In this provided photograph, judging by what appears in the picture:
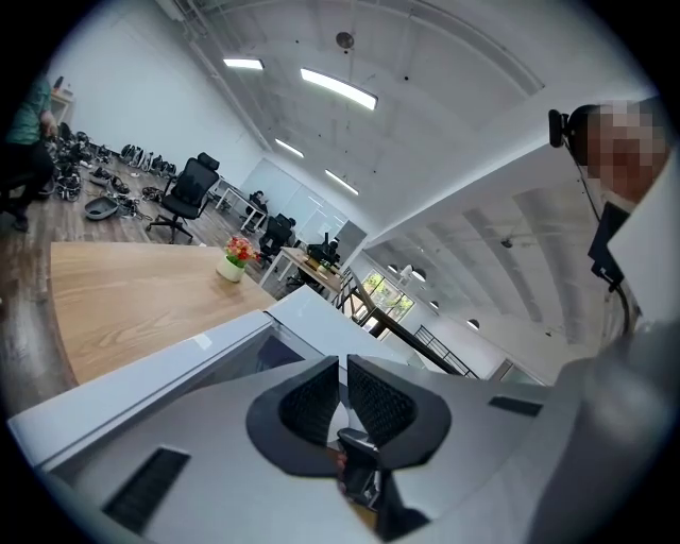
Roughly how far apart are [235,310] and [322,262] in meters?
1.93

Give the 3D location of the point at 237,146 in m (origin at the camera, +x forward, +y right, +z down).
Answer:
(3.608, -3.202, -3.935)

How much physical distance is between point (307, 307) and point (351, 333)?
138 mm

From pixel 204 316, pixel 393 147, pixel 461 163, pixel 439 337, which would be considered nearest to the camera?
pixel 204 316

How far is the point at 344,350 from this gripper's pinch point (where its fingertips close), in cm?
22.3

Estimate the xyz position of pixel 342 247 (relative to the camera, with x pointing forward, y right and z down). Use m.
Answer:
(5.448, 0.016, -0.940)

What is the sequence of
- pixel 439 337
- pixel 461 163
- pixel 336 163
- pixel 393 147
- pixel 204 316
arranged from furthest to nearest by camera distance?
1. pixel 439 337
2. pixel 336 163
3. pixel 393 147
4. pixel 461 163
5. pixel 204 316

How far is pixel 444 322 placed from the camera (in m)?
5.69

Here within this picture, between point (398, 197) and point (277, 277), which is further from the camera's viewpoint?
point (398, 197)

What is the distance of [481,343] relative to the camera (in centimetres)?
457.7

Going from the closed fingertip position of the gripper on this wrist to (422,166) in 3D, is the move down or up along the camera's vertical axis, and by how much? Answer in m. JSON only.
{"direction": "up", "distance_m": 2.245}

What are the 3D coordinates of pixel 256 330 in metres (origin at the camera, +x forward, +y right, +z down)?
(0.192, -0.114, 0.075)

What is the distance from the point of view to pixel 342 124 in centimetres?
294.6

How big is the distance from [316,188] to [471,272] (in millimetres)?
5602

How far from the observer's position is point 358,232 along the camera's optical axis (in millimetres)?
5380

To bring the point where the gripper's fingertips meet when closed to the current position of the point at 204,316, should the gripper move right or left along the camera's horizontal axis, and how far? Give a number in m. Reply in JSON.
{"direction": "left", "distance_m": 0.435}

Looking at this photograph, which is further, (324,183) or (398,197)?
(324,183)

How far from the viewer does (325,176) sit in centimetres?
486.3

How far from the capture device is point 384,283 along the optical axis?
602.6 centimetres

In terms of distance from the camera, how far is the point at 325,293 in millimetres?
4194

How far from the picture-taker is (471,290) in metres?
4.84

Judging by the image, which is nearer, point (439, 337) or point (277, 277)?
point (277, 277)

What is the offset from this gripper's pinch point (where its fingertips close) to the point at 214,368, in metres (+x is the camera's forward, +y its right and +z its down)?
(0.006, -0.131, 0.037)

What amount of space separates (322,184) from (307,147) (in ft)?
4.79

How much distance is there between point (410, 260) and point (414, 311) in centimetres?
209.2

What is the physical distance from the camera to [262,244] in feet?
9.02

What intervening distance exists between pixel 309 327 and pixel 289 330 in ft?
0.18
